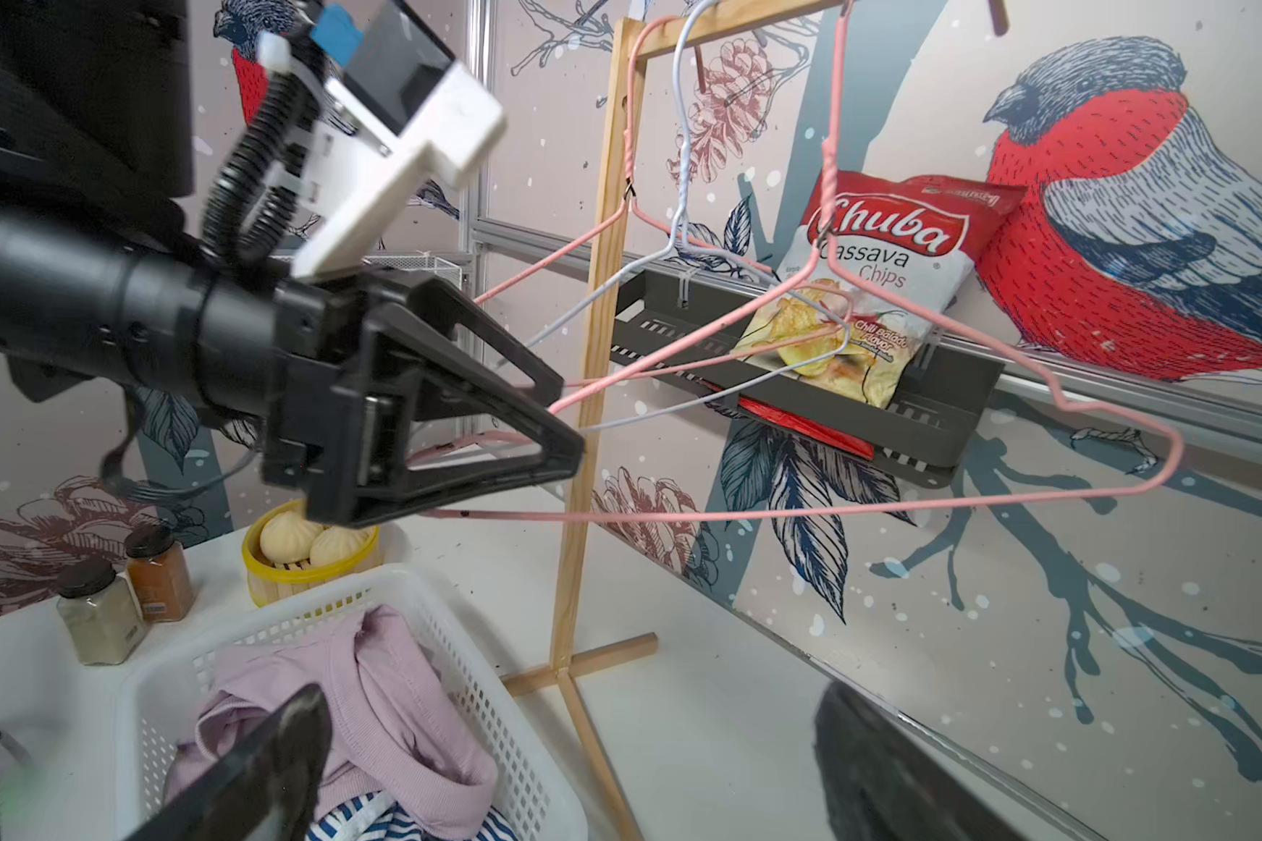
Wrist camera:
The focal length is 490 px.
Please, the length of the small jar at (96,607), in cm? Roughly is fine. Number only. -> 11
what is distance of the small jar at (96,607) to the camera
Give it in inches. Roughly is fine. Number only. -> 20
